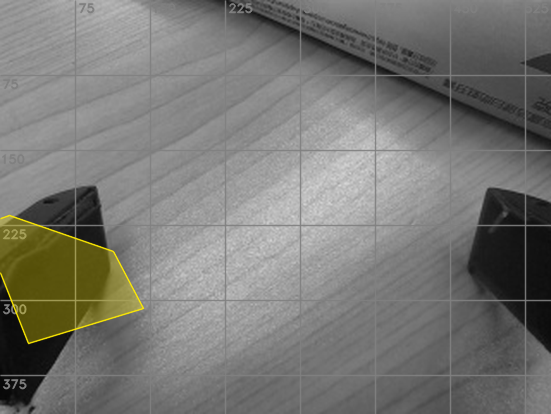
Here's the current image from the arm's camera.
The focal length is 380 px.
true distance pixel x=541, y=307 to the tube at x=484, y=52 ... 7 centimeters.
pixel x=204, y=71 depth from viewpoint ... 12 centimeters.
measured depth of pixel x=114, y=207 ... 10 centimeters.
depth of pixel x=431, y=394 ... 9 centimeters.
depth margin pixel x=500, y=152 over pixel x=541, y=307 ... 5 centimeters.
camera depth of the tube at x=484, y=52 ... 10 centimeters.
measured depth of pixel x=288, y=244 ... 10 centimeters.
